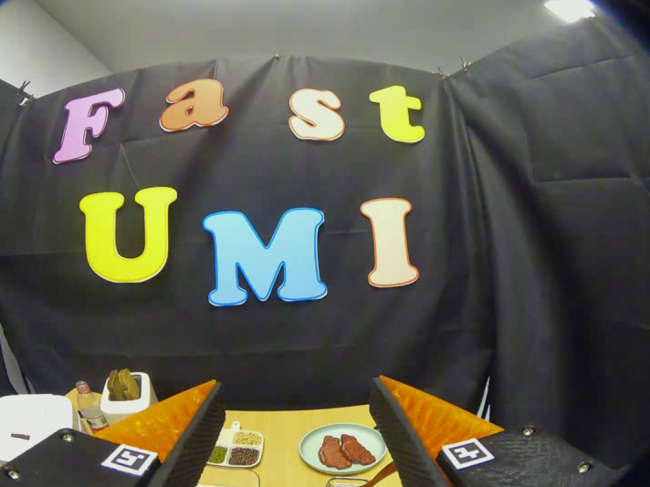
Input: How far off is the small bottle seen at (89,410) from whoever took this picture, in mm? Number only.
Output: 381
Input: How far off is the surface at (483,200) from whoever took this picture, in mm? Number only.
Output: 920
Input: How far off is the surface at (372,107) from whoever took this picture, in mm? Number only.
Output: 941
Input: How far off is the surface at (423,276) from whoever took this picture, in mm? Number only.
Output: 905
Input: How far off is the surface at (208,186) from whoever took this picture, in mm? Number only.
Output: 793
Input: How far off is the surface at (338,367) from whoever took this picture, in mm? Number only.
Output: 837
